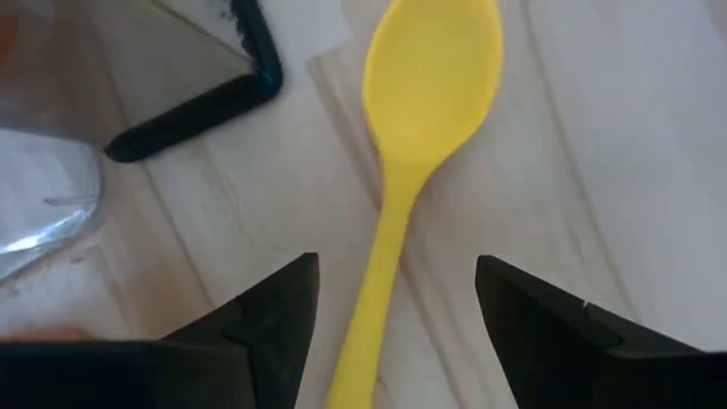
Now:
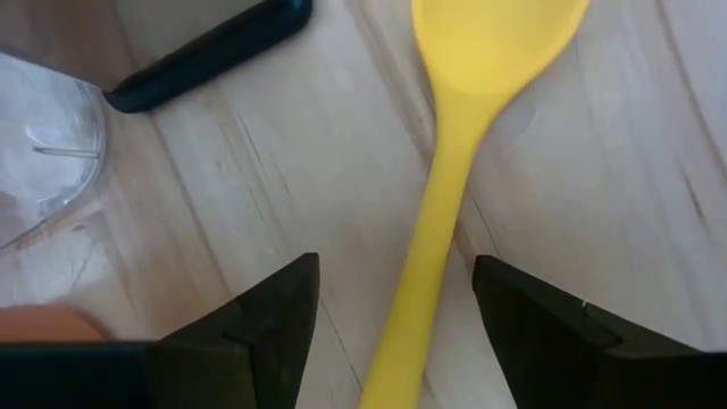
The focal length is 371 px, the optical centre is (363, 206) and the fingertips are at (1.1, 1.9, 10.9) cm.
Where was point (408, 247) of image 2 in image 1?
[363, 276]
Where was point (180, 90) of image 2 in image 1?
[168, 143]
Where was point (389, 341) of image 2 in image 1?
[349, 352]
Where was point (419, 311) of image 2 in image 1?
[373, 329]
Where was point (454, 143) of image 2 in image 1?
[398, 196]
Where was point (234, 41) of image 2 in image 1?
[217, 107]
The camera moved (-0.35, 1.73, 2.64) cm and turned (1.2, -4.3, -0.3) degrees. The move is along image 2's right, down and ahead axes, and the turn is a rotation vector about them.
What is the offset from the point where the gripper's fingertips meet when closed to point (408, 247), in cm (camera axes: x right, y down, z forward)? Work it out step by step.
In image 1: (363, 276)
Lens distortion: small
Without the rotation = (363, 276) rotated by (-1.2, 4.3, 0.3) degrees = (391, 284)
Parallax in y = 284 - 247 = 37 px
Pixels from centre = 284 - 206 = 78 px
Depth = (focal length * move down - pixels from centre * move ahead) / parallax = (371 * 1.73 - 78 * 2.64) / 37 = (641.83 - 205.92) / 37 = 435.91 / 37 = 11.8 cm
Right of the camera = (x - centre x) * depth / focal length = (408 - 363) * 11.8 / 371 = 1.4 cm
Down from the camera = (y - centre y) * depth / focal length = (247 - 206) * 11.8 / 371 = 1.3 cm
From the fingertips = (right, down, depth) - fingertips = (1.4, 1.3, 11.8) - (1.1, 1.9, 10.9) = (0.3, -0.6, 0.9) cm
Is that point where the fingertips would close? maybe
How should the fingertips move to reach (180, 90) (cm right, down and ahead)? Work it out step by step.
In image 1: (168, 143)
Lens distortion: small
Without the rotation = (168, 143) rotated by (-1.2, 4.3, 0.3) degrees = (203, 152)
Parallax in y = 152 - 90 = 62 px
Pixels from centre = 152 - 206 = -54 px
Depth = (focal length * move down - pixels from centre * move ahead) / parallax = (371 * 1.73 - (-54) * 2.64) / 62 = (641.83 - (-142.56)) / 62 = 784.39 / 62 = 12.7 cm
Right of the camera = (x - centre x) * depth / focal length = (180 - 363) * 12.7 / 371 = -6.3 cm
Down from the camera = (y - centre y) * depth / focal length = (90 - 206) * 12.7 / 371 = -4.0 cm
From the fingertips = (right, down, depth) - fingertips = (-6.3, -4.0, 12.7) - (1.1, 1.9, 10.9) = (-7.4, -5.9, 1.8) cm
Is that point where the fingertips would close? no
